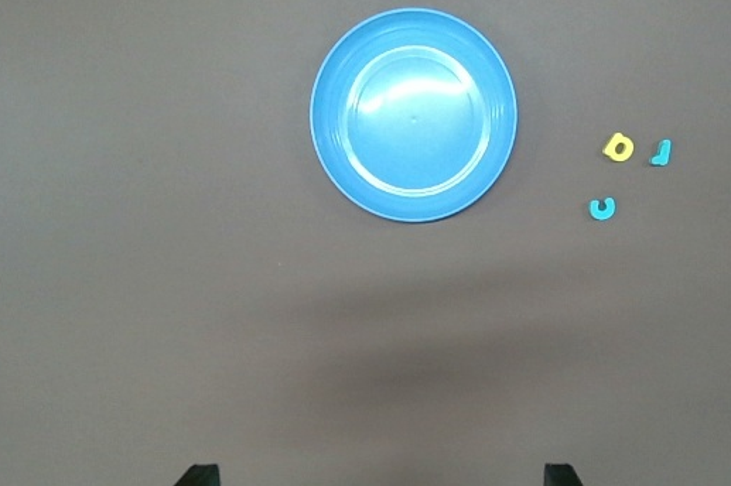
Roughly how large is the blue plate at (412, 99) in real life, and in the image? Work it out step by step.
Actual span ≈ 19.9 cm
Opposite edges: (339, 40), (487, 188)
Span in pixels = √((487 − 339)² + (188 − 40)²) = 209 px
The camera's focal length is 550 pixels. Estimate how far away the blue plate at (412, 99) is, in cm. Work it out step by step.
Depth = focal length × actual span ÷ span in pixels = 550 × 19.9 ÷ 209 = 52.4 cm
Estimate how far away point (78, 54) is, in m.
0.537
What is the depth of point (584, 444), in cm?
61.1
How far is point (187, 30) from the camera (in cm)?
53.1
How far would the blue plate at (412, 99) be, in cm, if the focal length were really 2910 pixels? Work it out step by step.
Depth = focal length × actual span ÷ span in pixels = 2910 × 19.9 ÷ 209 = 277.1 cm
